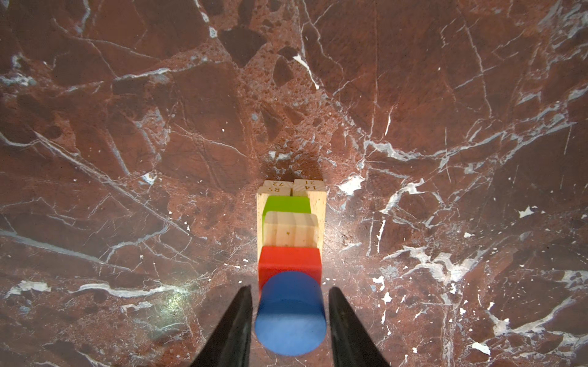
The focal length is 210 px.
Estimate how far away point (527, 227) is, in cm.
18.7
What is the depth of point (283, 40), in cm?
14.5
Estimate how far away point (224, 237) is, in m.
0.194
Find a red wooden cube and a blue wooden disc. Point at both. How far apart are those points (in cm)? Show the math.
Red wooden cube: at (288, 260), depth: about 10.0 cm
Blue wooden disc: at (290, 314), depth: about 8.3 cm
Difference in the image plane: about 1.5 cm
Depth difference = 10.0 - 8.3 = 1.7 cm
Total distance = sqrt(difference in the image plane^2 + depth difference^2) = sqrt(1.5^2 + 1.7^2) = 2.3 cm
